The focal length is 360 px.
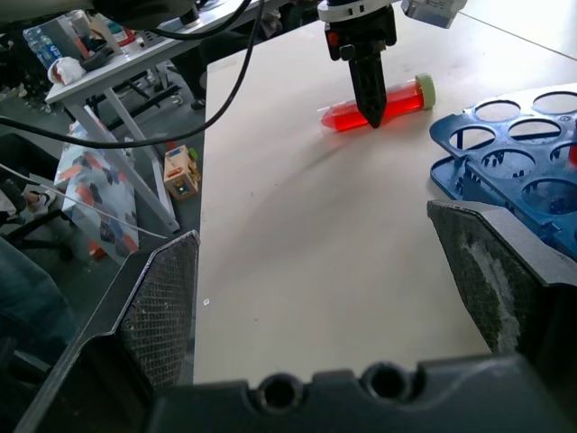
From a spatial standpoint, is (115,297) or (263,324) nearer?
(115,297)

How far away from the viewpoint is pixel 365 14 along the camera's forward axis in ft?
0.94

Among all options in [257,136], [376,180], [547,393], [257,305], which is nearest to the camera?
[547,393]

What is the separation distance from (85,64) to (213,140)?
1130 mm

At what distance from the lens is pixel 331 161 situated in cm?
35.1

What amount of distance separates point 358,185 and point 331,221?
0.155 feet

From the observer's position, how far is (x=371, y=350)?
0.679ft

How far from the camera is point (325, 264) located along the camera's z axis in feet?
0.86

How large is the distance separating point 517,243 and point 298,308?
0.616ft

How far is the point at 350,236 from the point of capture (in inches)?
10.80

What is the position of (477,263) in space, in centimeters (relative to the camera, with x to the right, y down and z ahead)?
(4.2, 1.0, 7.8)

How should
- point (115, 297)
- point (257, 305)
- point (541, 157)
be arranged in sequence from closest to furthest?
point (115, 297) → point (541, 157) → point (257, 305)

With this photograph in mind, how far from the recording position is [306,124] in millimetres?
415

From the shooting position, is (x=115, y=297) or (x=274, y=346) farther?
(x=274, y=346)

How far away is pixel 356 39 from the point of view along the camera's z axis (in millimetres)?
299

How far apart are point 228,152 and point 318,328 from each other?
26.3 centimetres

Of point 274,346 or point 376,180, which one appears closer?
point 274,346

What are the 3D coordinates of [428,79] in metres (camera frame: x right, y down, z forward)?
(0.138, -0.130, 0.337)

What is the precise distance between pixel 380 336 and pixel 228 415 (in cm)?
18.4

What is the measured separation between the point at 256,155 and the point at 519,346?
357mm

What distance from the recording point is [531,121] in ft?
0.76

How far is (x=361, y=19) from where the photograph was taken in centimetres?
29.0

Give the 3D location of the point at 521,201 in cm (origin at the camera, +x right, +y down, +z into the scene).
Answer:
(12.9, -0.8, 19.2)
